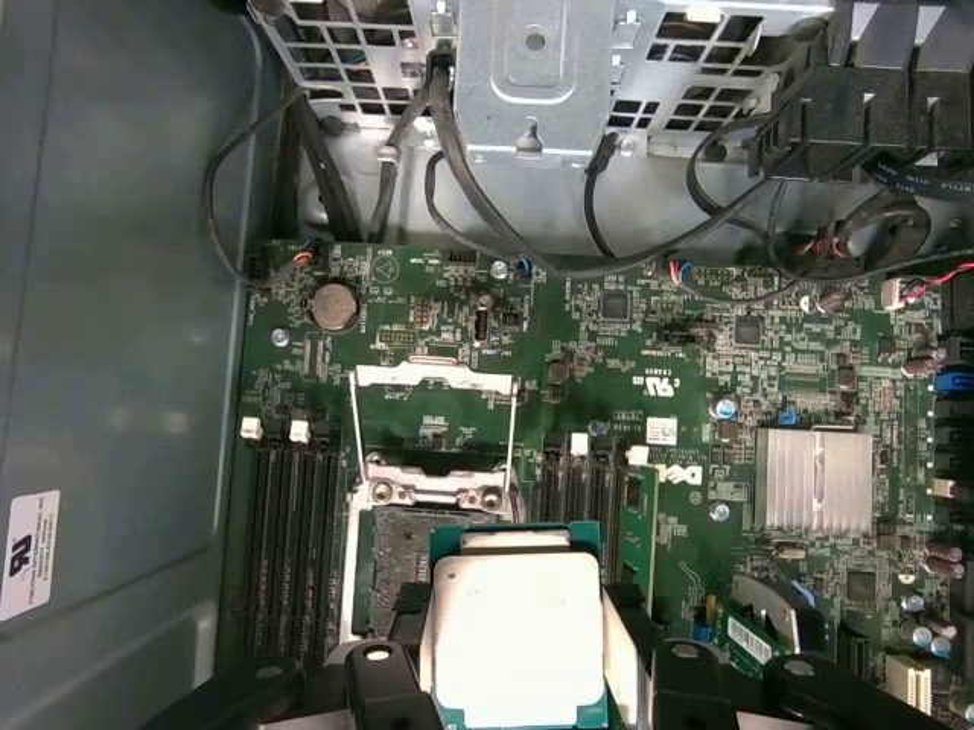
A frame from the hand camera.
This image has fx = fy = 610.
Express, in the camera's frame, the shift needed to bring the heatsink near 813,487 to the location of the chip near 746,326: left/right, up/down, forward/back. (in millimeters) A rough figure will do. 21 mm left, 67 mm up, 15 mm forward
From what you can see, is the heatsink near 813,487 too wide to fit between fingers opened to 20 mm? Yep
